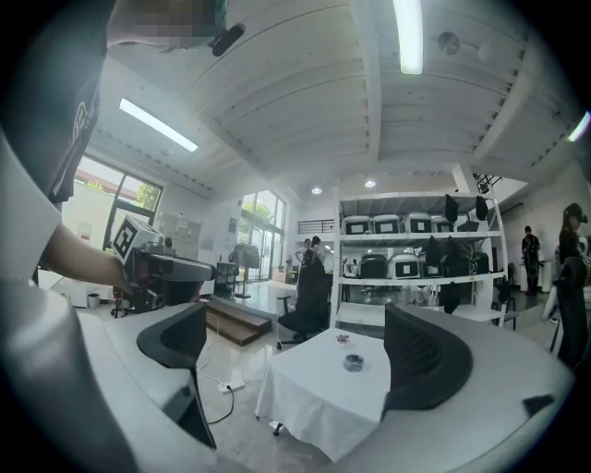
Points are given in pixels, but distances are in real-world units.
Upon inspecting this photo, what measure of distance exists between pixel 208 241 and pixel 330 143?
130.36 inches

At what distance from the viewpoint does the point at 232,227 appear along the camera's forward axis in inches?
159.74

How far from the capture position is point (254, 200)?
17.066 feet

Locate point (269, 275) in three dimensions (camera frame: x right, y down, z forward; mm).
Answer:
(-1157, 1667, 6130)

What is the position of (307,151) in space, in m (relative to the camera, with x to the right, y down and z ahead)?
(0.197, -1.428, 2.061)

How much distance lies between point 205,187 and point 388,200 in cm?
378.2

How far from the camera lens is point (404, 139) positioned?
147.5 cm

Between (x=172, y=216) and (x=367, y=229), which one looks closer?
(x=367, y=229)

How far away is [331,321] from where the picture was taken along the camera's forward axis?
1.224m

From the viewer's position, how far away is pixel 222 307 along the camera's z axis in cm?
235.9

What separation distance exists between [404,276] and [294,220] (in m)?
5.873

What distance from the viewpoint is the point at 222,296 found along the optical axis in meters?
2.904

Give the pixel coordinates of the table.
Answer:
[309, 398]

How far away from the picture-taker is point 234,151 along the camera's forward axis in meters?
1.823

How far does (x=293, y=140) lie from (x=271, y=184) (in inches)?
39.82

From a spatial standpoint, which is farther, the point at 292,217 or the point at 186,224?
the point at 292,217

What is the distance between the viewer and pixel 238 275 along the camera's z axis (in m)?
4.220

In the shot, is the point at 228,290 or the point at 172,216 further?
the point at 228,290
